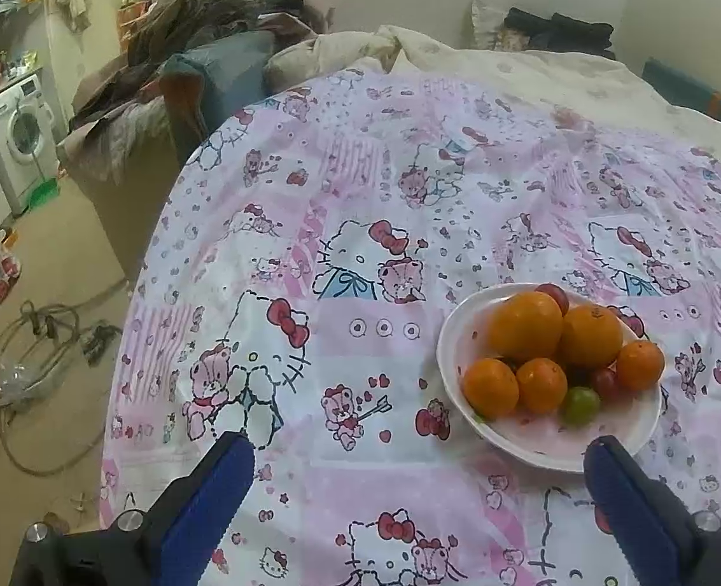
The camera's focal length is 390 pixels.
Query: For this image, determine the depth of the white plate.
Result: 24.3cm, roughly.
